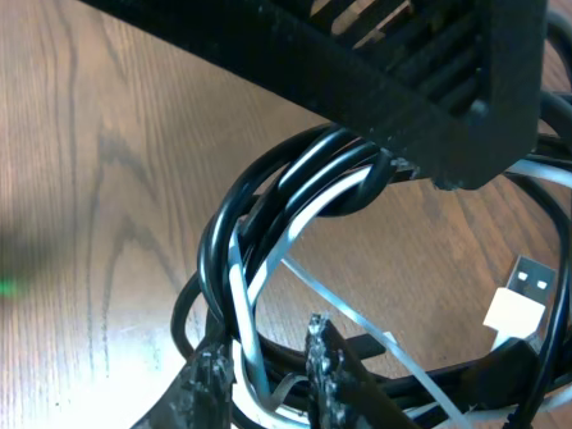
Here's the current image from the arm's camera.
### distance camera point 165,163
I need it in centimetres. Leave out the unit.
36.0

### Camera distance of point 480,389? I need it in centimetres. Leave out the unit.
12.3

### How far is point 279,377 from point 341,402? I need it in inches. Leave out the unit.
2.0

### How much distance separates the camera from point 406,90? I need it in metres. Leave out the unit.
0.064

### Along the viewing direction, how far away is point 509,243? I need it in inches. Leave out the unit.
10.5

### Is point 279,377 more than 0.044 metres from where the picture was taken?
yes

